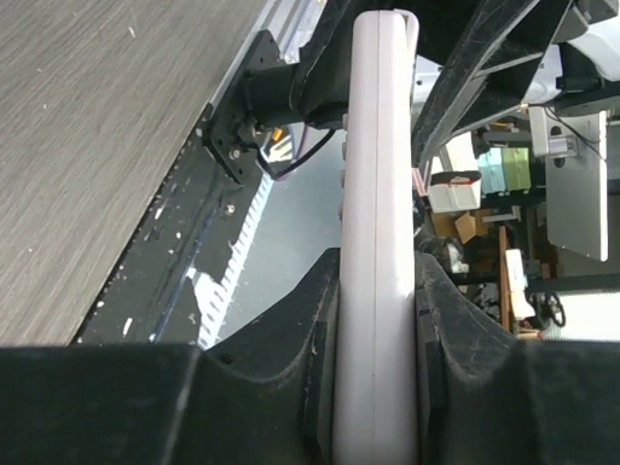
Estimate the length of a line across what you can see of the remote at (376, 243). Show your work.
Actual size ≈ 1.6 cm
Opposite edges: (341, 243), (412, 243)
Apparent size = 412 - 341 = 71 px
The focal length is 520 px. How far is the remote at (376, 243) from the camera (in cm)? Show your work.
Distance from the camera = focal length · actual size / apparent size = 520 · 1.6 / 71 = 11.7 cm
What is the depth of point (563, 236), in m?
1.120
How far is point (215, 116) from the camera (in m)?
0.504
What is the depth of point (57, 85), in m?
0.347
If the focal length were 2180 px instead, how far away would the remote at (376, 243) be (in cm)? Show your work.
Distance from the camera = focal length · actual size / apparent size = 2180 · 1.6 / 71 = 49.1 cm
